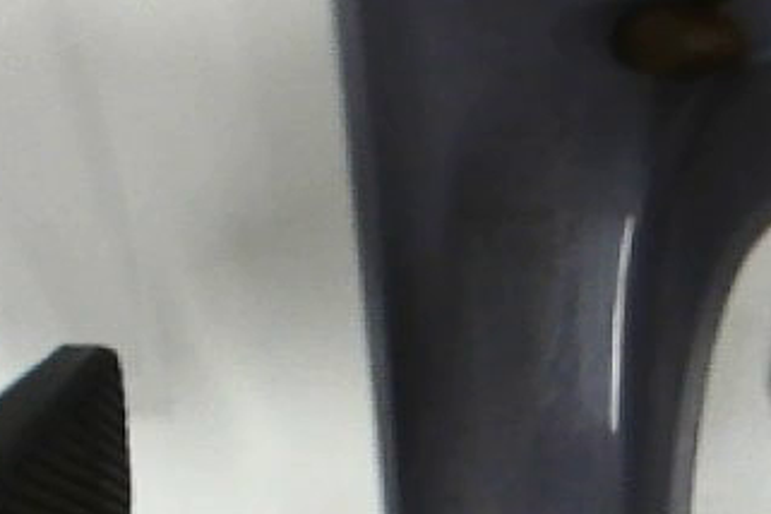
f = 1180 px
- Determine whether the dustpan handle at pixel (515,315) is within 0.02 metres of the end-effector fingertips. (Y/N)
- N
